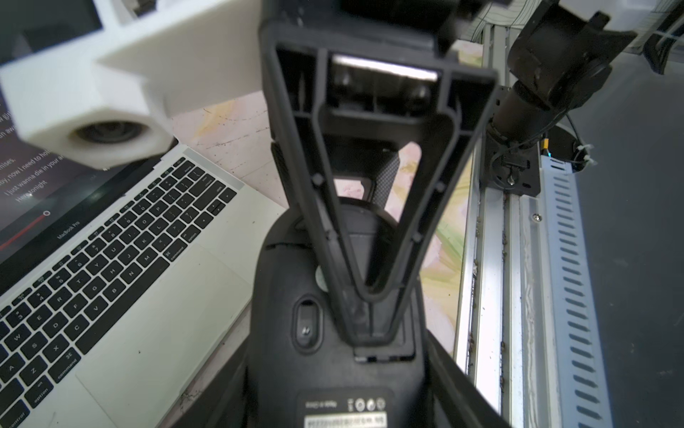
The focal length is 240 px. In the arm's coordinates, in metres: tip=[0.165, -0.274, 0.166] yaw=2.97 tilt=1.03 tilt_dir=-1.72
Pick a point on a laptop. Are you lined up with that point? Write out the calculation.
Laptop: at (131, 245)
Where the gripper would land if lowered vertically: (337, 344)
Offset right in the image ≈ -0.228 m
Offset up in the image ≈ 0.098 m
Image right, in the arm's axes = (cos(yaw), sin(yaw)) = (cos(2.97), sin(2.97)) = (-0.985, 0.171)
Image up, in the arm's axes = (-sin(yaw), cos(yaw)) = (-0.171, -0.985)
Move = offset right * image right + offset up * image up = -0.228 * (-0.985, 0.171) + 0.098 * (-0.171, -0.985) = (0.208, -0.136) m
Goal = tip + move = (0.165, -0.274) + (0.208, -0.136) = (0.373, -0.410) m
Length of the move = sqrt(0.208^2 + (-0.136)^2) = 0.249 m
Lined up (within 0.02 m)? 0.249 >= 0.02, so no
